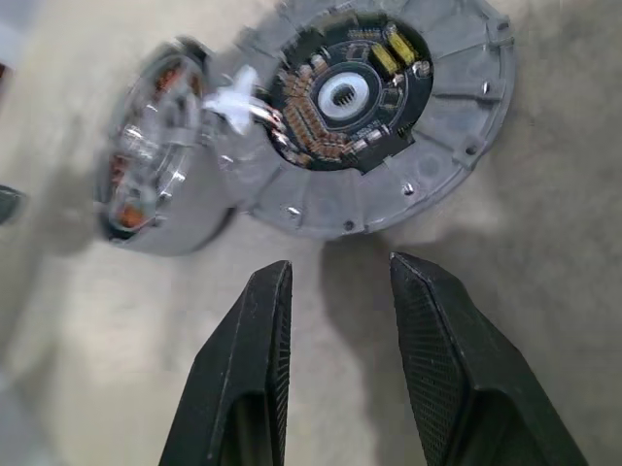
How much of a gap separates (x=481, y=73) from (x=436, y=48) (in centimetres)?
1.4

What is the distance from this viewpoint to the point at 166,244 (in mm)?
157

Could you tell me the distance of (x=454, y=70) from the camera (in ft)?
0.325

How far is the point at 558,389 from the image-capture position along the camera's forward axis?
8.3cm

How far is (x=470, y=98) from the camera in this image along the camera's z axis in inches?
3.84

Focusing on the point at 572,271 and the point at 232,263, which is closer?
the point at 572,271

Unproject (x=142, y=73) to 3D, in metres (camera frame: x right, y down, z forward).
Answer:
(-0.076, -0.076, 0.179)

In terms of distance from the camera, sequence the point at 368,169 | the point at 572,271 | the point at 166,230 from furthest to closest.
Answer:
the point at 166,230 > the point at 368,169 > the point at 572,271

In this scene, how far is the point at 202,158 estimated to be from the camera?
14.3cm

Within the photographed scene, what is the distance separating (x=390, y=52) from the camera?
11.1 centimetres

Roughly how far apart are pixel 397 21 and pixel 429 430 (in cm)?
10.8

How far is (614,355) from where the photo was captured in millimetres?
79

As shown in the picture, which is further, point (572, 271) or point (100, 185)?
point (100, 185)

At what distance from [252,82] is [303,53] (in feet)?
0.064

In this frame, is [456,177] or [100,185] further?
[100,185]

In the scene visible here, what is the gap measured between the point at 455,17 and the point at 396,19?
0.018 meters

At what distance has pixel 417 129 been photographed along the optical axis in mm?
103

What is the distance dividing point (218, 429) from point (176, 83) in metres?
0.147

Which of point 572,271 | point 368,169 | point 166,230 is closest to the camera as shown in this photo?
point 572,271

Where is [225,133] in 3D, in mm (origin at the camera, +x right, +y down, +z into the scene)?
(-27, -34, 130)

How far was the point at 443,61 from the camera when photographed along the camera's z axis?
3.95 inches

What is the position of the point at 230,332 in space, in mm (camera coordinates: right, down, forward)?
(-13, 18, 69)

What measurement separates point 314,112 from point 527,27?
0.214 ft
